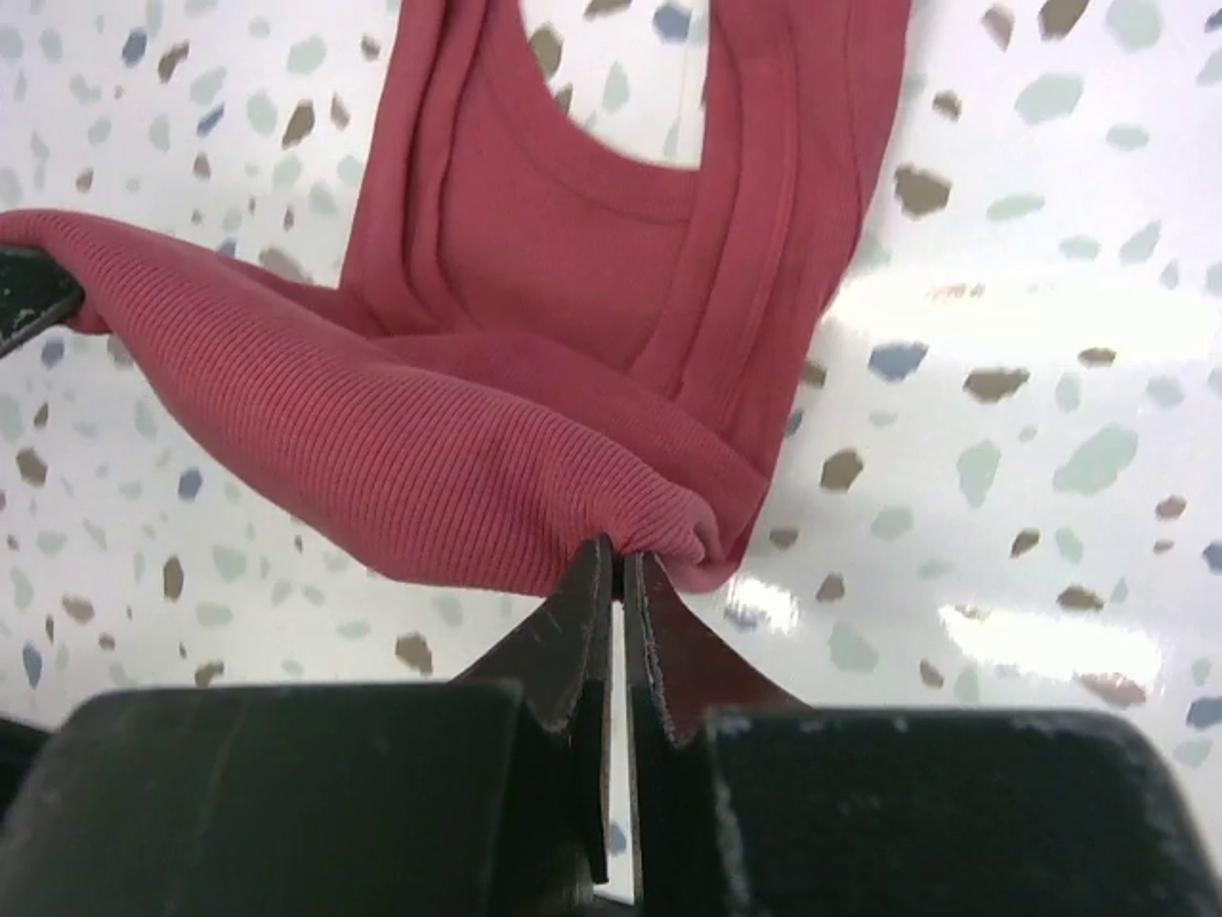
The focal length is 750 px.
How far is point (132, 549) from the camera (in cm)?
35.0
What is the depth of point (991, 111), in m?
0.243
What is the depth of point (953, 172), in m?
0.247
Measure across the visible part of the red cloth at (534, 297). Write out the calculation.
Actual size ≈ 20.6 cm
Opposite edges: (86, 297), (829, 297)
Size in pixels = 829 - 86 = 743 px
